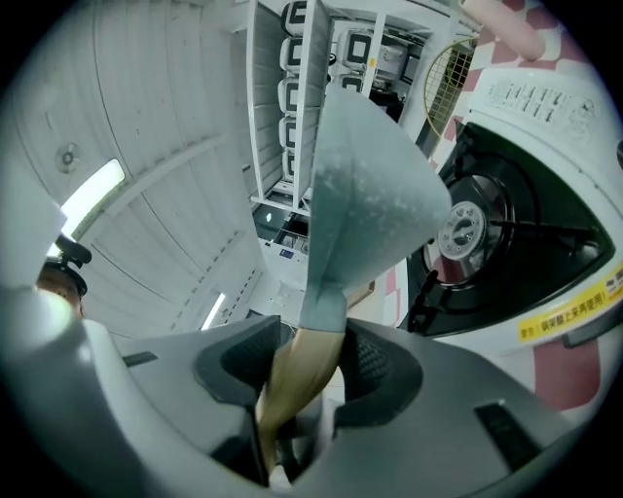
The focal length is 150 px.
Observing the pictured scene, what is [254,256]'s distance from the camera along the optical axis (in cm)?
394.6

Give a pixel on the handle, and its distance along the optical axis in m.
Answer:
(293, 384), 0.062 m

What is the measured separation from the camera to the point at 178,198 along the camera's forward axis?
1439 mm

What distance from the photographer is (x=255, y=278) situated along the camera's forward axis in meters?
4.338

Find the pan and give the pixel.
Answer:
(375,195)

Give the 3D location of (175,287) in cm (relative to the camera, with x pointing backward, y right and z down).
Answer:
(-171.7, -203.5, 59.3)

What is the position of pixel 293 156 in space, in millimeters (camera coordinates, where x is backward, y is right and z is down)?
(-1293, -169, -897)

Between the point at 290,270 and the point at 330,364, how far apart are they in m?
4.618

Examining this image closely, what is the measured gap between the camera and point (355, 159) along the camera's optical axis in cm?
4.8

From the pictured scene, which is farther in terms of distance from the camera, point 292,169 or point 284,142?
point 292,169

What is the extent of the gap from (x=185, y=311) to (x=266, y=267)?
281.5 cm

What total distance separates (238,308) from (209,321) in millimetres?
1659

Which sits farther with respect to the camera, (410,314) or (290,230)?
(290,230)

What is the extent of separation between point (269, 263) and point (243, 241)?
162.8 centimetres

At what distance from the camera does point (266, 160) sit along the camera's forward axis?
1.383 metres

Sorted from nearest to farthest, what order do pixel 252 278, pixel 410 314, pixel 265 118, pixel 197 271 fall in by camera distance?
1. pixel 410 314
2. pixel 265 118
3. pixel 197 271
4. pixel 252 278

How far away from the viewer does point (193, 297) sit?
2107 mm

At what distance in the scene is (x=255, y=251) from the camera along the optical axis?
3819 millimetres

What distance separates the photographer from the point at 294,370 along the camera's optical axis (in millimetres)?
64
